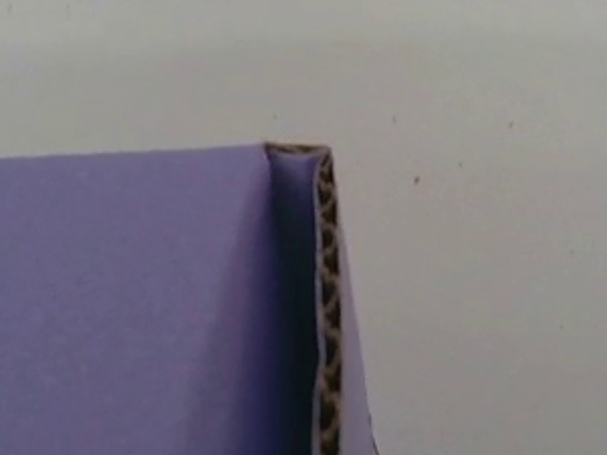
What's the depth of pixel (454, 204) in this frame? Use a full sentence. Seen from the camera, pixel (454, 204) lies at a depth of 0.191 meters.
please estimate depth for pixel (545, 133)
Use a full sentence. Pixel (545, 133) is at a depth of 0.195 meters.
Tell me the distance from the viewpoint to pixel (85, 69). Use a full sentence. From the viewpoint of this photo, pixel (85, 69) is 0.232 meters away.
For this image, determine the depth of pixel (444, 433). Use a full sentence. Relative to the camera, pixel (444, 433) sits at a depth of 0.169 meters.
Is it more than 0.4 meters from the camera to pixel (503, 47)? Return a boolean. False
